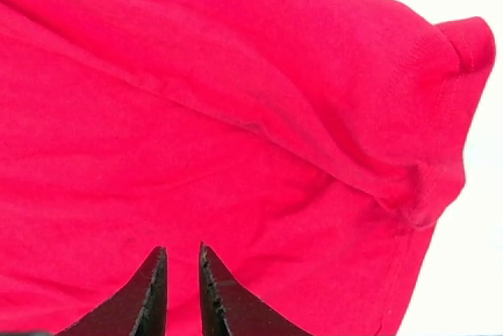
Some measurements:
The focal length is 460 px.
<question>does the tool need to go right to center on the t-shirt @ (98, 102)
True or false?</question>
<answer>false</answer>
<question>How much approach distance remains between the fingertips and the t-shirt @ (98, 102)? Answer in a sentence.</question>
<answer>Counting only the direction the gripper points, the t-shirt @ (98, 102) is ahead of the jaw tips by 16.8cm.</answer>
